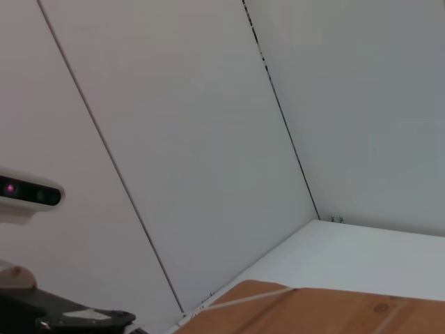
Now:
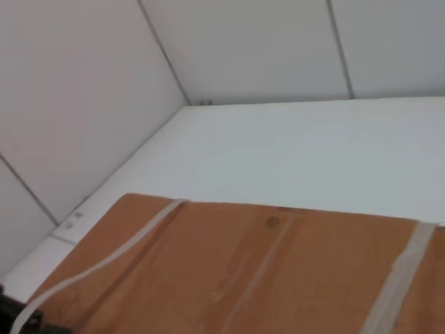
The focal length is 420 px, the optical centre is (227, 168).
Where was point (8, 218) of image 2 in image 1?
[146, 302]
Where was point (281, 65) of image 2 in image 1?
[422, 196]
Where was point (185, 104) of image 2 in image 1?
[315, 217]
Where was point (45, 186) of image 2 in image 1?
[180, 277]
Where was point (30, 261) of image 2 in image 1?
out of view
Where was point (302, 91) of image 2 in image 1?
[443, 225]
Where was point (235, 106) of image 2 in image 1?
[367, 227]
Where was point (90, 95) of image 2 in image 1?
[231, 199]
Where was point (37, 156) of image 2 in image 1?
[179, 248]
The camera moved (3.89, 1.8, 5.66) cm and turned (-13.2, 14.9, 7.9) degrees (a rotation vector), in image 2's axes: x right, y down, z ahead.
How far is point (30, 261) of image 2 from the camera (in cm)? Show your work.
In image 1: out of view, so can't triangulate
Depth by eye ≈ 77.6 cm
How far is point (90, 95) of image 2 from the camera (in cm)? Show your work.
In image 1: (231, 199)
Lens distortion: small
Without the rotation = (231, 199) rotated by (13.2, -14.9, -7.9) degrees = (116, 108)
Shift in x = 116 − 90 = 26 px
Pixels from centre = 116 − 227 = -111 px
Depth = (focal length × move right − pixels from centre × move ahead) ÷ shift = (420 × 3.89 − (-111) × 5.66) ÷ 26 = (1633.8 − (-628.26)) ÷ 26 = 2262.06 ÷ 26 = 87.0 cm
